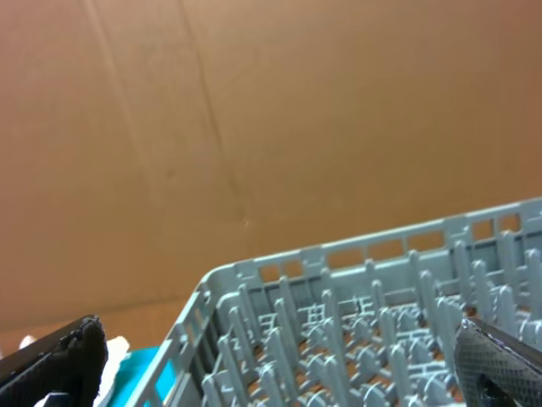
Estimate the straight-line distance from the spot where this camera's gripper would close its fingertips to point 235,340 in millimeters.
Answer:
421

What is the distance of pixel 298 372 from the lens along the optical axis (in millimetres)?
416

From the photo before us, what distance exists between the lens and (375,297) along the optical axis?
1.533 ft

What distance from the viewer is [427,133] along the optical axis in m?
0.563

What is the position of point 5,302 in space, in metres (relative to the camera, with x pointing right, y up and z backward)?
(-0.564, -0.210, -0.785)

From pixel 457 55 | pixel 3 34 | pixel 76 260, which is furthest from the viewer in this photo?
pixel 76 260

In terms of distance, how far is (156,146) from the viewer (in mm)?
634

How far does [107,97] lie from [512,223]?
2.088 feet

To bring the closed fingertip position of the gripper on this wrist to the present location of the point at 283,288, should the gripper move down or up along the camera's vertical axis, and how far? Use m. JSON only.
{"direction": "down", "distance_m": 0.070}

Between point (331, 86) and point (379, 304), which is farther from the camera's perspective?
point (331, 86)

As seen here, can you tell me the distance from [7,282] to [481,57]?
96.5cm

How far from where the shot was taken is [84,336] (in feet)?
0.285

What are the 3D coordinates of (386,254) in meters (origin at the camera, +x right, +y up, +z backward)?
(0.161, -0.071, -0.504)

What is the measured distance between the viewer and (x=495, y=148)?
553 millimetres

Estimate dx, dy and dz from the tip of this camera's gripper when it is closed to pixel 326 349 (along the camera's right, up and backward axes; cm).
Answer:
(6.5, -14.1, -34.2)

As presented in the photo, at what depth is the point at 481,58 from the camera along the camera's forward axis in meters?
0.521

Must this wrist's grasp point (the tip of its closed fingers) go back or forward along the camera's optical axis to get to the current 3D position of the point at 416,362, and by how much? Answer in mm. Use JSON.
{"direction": "forward", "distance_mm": 271}

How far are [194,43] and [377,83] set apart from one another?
0.291 metres

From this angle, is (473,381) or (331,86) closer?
(473,381)

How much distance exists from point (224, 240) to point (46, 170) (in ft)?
1.152

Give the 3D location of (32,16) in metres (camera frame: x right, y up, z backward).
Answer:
(-0.391, 0.307, -0.603)

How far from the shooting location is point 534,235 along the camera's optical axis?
1.455 feet

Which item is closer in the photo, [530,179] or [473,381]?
[473,381]

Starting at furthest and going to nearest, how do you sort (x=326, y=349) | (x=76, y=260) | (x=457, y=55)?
(x=76, y=260)
(x=457, y=55)
(x=326, y=349)

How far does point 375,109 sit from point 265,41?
0.651 ft

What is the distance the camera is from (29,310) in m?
0.780

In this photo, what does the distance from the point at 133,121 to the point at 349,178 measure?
0.376 metres
